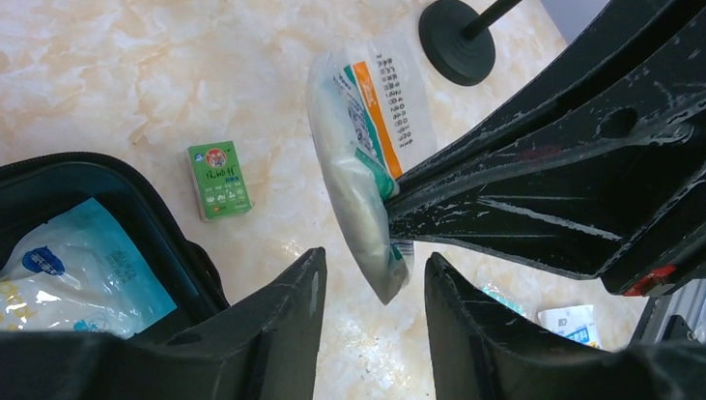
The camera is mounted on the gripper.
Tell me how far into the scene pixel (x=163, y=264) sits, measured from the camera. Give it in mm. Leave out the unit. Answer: 284
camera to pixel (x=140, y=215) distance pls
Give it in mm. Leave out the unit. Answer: 256
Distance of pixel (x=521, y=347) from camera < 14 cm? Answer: yes
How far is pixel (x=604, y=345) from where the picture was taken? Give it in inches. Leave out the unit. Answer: 20.1
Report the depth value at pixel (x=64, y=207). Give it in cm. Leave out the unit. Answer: 27.8
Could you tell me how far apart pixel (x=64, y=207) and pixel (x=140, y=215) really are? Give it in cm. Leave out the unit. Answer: 6.4
